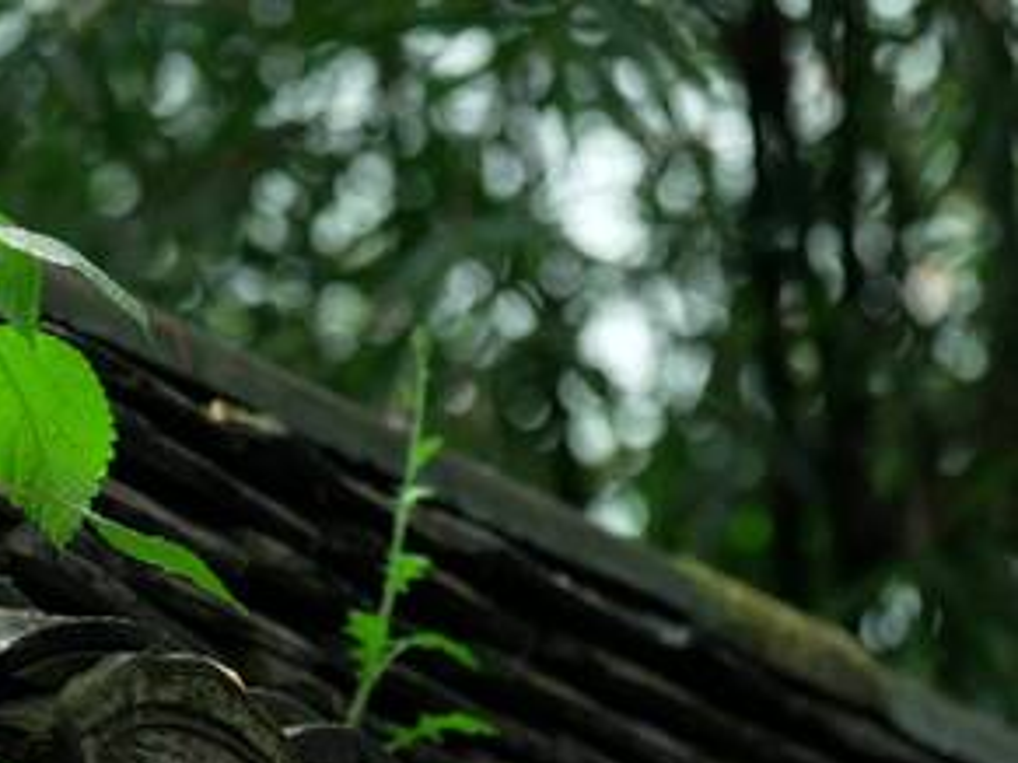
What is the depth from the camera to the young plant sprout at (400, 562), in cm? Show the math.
Edge pixels: (416, 329), (484, 738)
True size across the line of sight ≈ 19.5 cm
Size in the image = √((484 − 416)² + (738 − 329)²) = 415 px
Focal length ≈ 7700 px
Depth = focal length × true size ÷ size in the image = 7700 × 19.5 ÷ 415 = 361.8 cm
